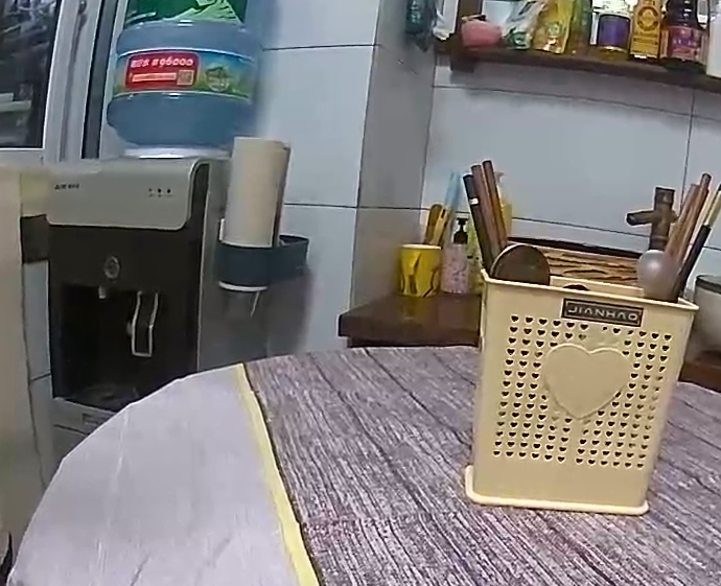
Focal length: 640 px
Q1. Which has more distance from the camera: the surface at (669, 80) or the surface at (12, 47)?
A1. the surface at (669, 80)

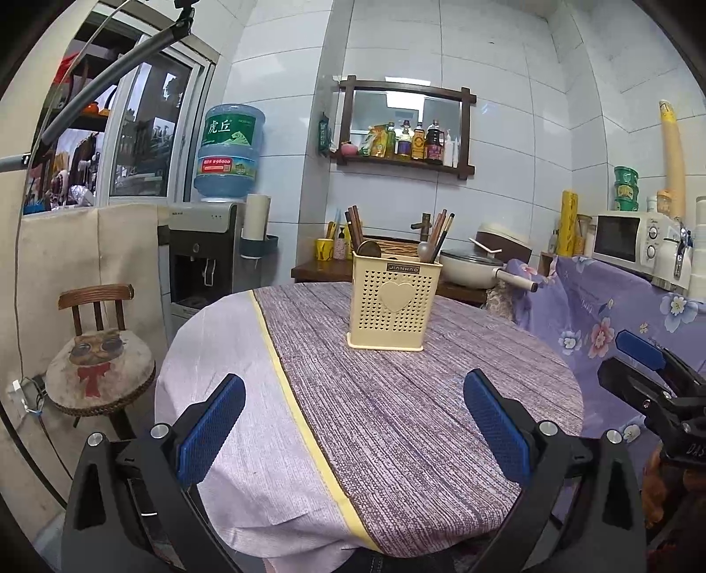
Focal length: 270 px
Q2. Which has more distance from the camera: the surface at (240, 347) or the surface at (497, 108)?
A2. the surface at (497, 108)

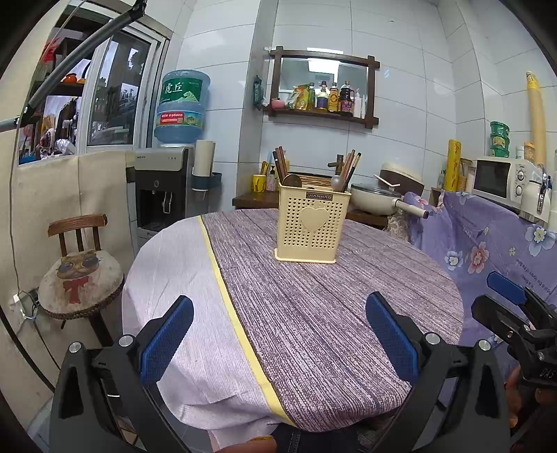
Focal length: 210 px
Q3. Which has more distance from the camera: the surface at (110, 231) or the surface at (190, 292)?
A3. the surface at (110, 231)

